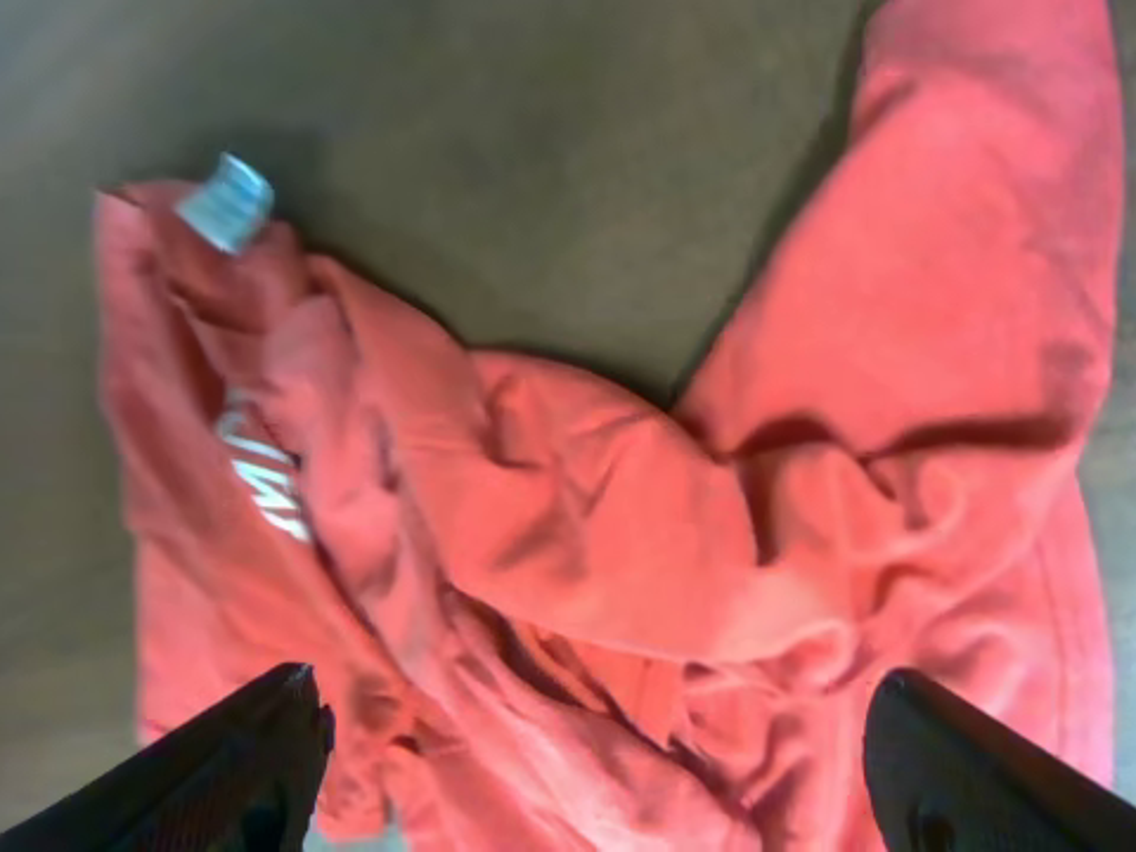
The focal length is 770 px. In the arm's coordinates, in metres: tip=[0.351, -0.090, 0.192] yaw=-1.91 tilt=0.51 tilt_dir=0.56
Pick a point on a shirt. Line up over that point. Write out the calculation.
Shirt: at (794, 495)
Where the gripper would land: (811, 469)
Offset right in the picture ≈ -0.005 m
Offset up in the picture ≈ -0.009 m
Picture right, in the arm's axes = (cos(yaw), sin(yaw)) = (cos(-1.91), sin(-1.91)) = (-0.333, -0.943)
Picture up, in the arm's axes = (-sin(yaw), cos(yaw)) = (0.943, -0.333)
Move = offset right · picture right + offset up · picture up = -0.005 · (-0.333, -0.943) + (-0.009) · (0.943, -0.333) = (-0.007, 0.008) m
Target = tip + move = (0.351, -0.090) + (-0.007, 0.008) = (0.344, -0.082) m
Distance to move = √((-0.007)² + 0.008²) = 0.011 m
Lined up before moving (within 0.02 m)? 0.011 < 0.02, so yes
